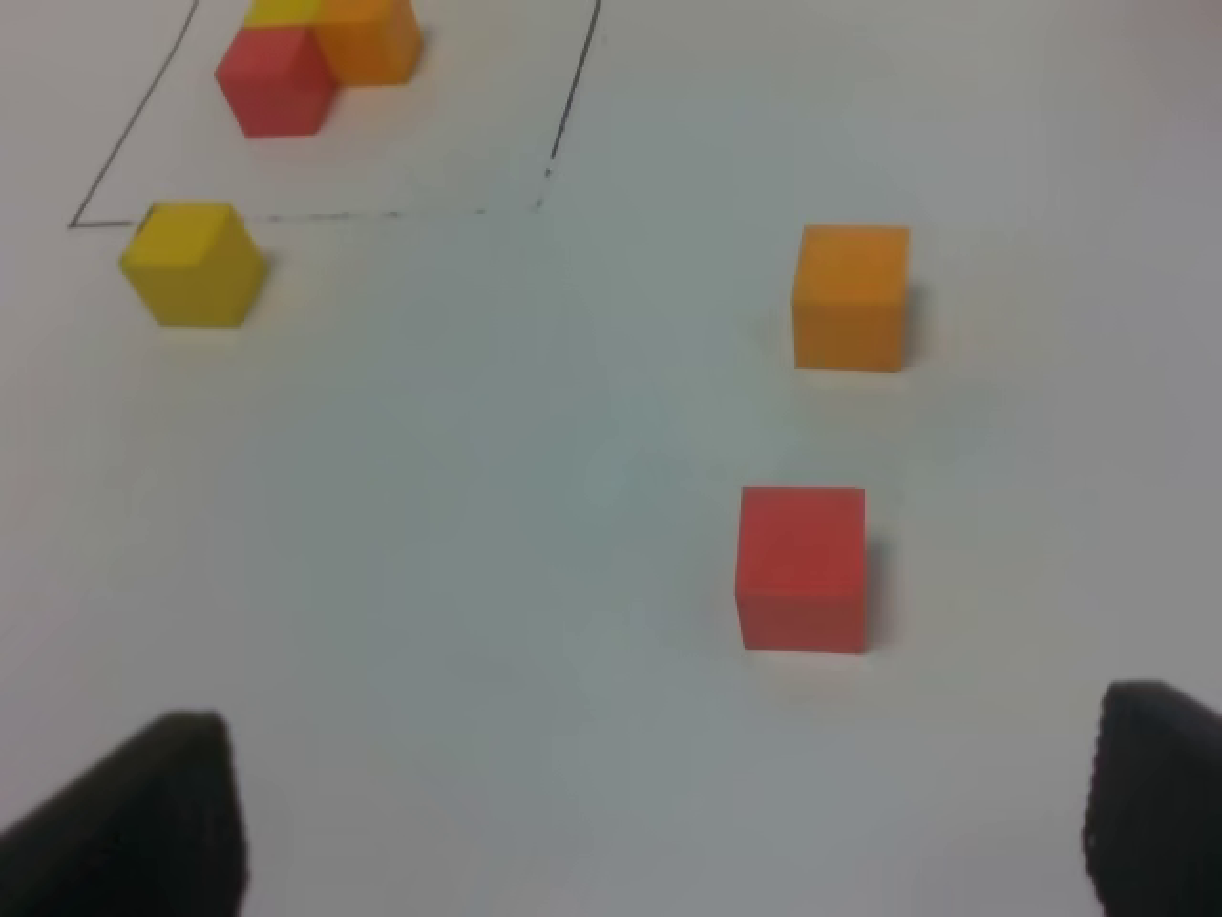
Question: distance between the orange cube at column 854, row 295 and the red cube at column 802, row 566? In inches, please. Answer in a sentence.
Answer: The 3D distance between the orange cube at column 854, row 295 and the red cube at column 802, row 566 comes to 4.6 in.

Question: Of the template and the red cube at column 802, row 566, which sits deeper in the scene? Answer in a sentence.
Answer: When the template and the red cube at column 802, row 566 are compared by camera distance, the farther is the template.

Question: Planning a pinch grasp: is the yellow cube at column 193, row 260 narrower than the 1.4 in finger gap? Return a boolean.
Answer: False

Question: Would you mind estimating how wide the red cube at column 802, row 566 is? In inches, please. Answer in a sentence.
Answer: Width-wise, the red cube at column 802, row 566 comes in at 1.6 in.

